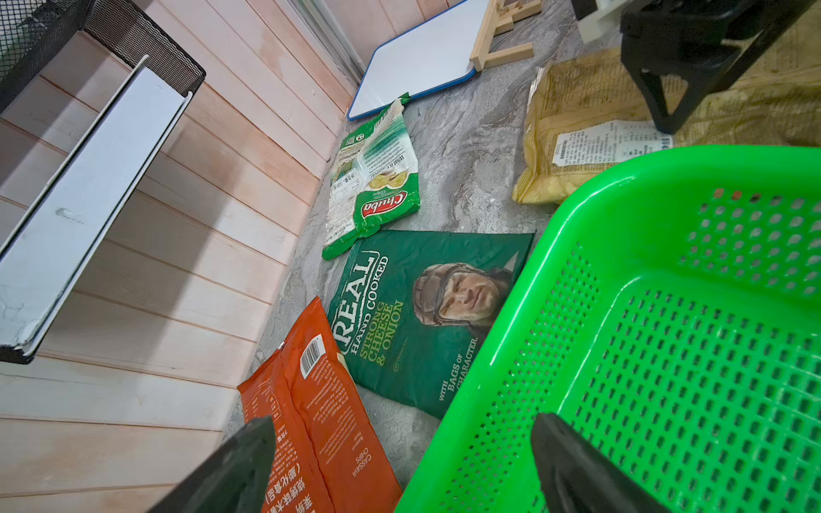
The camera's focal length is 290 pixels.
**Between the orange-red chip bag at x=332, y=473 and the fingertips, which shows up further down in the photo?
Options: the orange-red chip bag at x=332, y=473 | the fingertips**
the orange-red chip bag at x=332, y=473

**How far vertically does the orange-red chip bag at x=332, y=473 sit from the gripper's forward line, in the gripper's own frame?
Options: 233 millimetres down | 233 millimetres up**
233 millimetres down

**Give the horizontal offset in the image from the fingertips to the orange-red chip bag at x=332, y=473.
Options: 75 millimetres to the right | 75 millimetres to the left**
75 millimetres to the left

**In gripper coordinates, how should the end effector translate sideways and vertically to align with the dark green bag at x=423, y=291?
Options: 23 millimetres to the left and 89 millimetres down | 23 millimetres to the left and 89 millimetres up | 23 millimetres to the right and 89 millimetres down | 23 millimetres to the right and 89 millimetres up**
23 millimetres to the right and 89 millimetres down

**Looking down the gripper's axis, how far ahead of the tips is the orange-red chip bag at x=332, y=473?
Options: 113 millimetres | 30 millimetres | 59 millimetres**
113 millimetres

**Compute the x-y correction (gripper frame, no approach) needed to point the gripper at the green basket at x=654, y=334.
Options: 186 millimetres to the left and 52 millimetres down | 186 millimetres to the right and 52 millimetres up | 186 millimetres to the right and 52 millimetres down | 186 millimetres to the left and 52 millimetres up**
186 millimetres to the right and 52 millimetres down

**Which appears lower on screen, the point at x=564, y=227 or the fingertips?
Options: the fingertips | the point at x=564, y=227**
the fingertips

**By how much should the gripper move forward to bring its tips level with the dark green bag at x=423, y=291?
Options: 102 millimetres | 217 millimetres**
217 millimetres

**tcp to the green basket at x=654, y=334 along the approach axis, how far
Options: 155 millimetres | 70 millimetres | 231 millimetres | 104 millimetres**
104 millimetres

